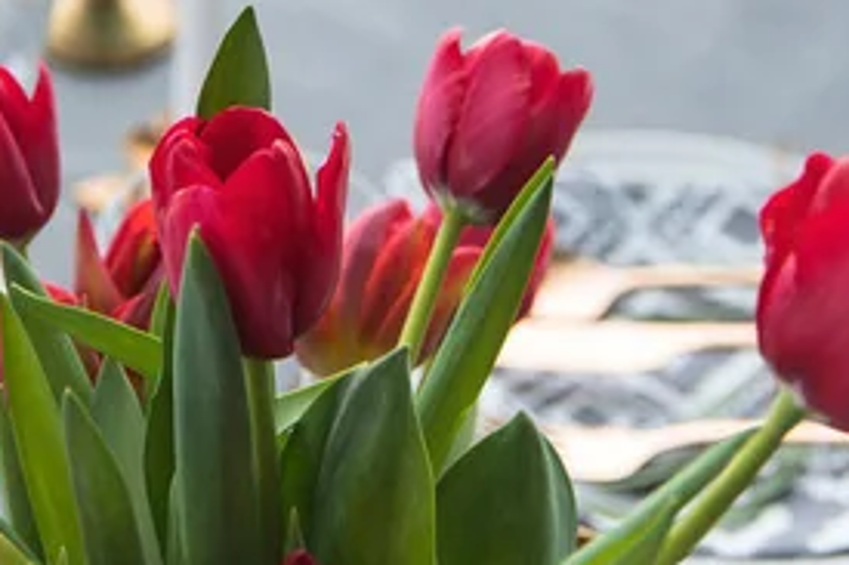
[request] For this image, is point (189,174) less than 0.8 m away from the camera?
[reply] no
[request] Distance of point (683,350) relative to point (665,10)? (Unit: metres) No need to be exact.
[reply] 0.3
[request] Which lies at the greater depth: point (683,350) or point (665,10)?
[reply] point (665,10)
